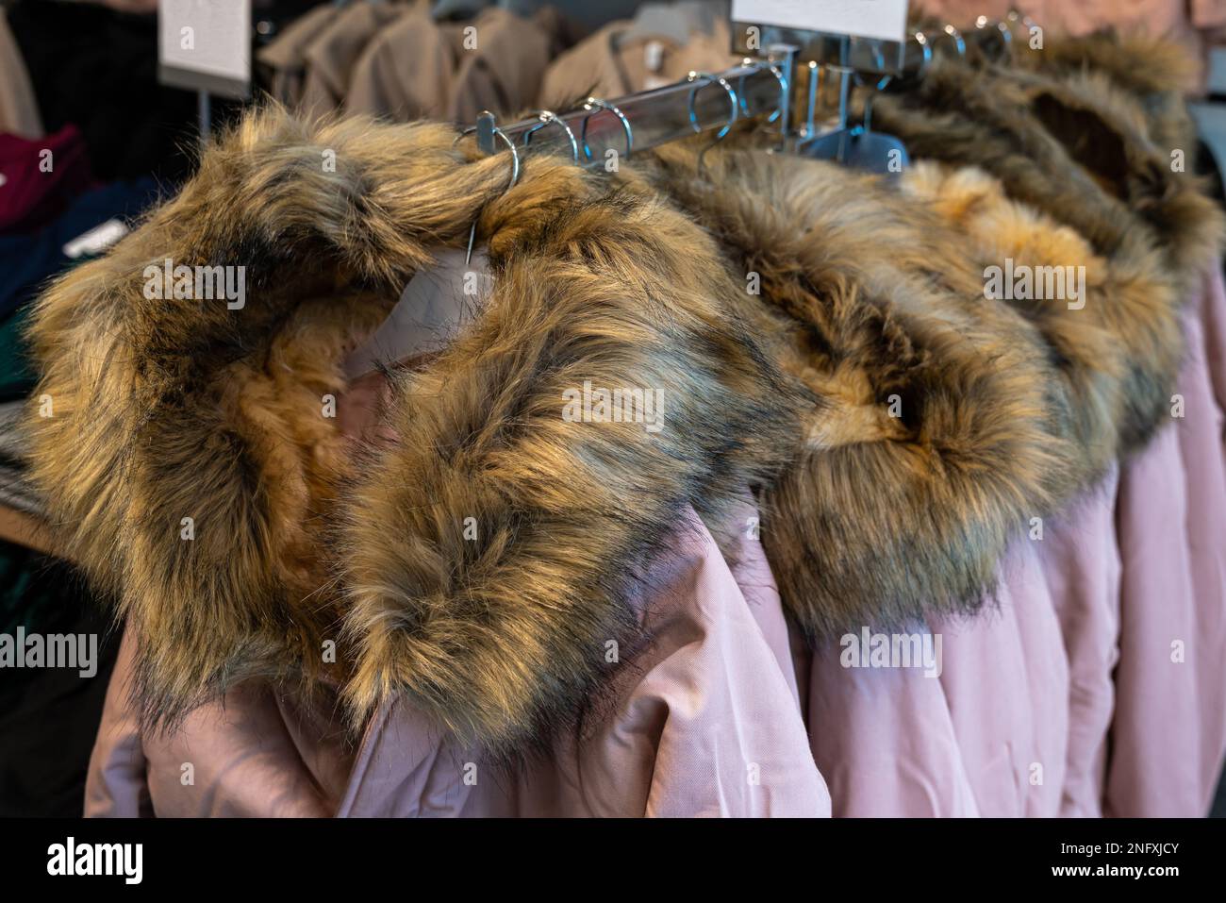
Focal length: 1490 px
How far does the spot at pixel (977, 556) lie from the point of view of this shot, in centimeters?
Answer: 105.5 centimeters
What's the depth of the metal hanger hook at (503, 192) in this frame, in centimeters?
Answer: 99.1 centimeters
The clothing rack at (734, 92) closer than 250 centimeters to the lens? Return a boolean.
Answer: true
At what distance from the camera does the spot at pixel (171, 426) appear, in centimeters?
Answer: 96.1 centimeters
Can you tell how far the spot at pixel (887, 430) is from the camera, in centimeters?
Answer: 106.0 centimeters
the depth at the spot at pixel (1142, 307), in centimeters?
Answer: 127.6 centimeters
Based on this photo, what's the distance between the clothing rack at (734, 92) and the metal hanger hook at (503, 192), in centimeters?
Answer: 32.4 centimeters
